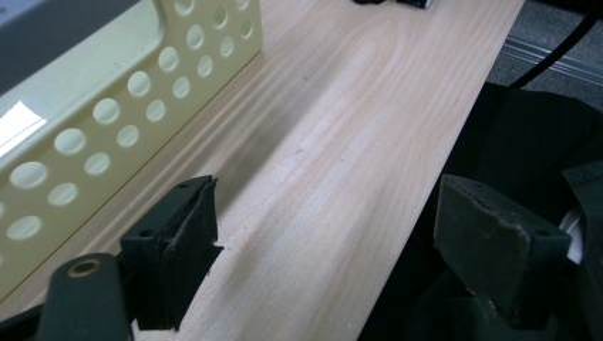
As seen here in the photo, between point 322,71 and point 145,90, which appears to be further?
point 322,71

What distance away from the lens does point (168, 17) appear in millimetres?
109

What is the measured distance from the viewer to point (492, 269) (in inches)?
2.75

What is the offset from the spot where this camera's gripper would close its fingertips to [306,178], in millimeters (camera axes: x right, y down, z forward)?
(-8, -3, 21)

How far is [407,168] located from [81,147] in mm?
127

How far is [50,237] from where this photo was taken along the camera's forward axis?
115 millimetres

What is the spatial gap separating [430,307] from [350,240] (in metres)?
0.11

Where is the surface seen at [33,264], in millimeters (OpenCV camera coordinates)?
(-100, 36, 115)

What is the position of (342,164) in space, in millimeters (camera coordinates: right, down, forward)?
(19, -3, 136)

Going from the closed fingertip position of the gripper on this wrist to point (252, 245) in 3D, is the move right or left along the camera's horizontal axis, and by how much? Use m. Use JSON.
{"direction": "left", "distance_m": 0.029}

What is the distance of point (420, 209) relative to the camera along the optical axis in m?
0.13

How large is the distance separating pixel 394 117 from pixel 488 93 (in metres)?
0.17

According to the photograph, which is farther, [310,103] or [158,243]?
[310,103]

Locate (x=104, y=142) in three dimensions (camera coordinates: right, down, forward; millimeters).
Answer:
(-73, -10, 114)

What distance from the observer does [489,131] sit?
25.1cm

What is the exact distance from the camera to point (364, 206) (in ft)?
0.42

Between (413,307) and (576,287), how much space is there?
5.93 inches

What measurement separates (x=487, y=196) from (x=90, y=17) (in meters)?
0.11

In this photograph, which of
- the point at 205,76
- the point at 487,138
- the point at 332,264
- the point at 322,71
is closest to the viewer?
the point at 332,264

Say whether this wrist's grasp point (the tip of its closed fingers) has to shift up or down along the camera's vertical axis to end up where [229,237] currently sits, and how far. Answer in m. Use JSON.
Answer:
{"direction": "down", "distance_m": 0.020}

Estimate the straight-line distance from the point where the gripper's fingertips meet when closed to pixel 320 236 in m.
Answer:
0.02

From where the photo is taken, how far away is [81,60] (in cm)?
17.1

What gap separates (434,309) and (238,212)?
14.4 cm

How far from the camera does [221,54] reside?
0.14 m

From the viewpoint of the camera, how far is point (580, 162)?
23.1 centimetres

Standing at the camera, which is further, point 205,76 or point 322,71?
point 322,71

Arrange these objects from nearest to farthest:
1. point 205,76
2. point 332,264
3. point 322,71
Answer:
point 332,264 < point 205,76 < point 322,71
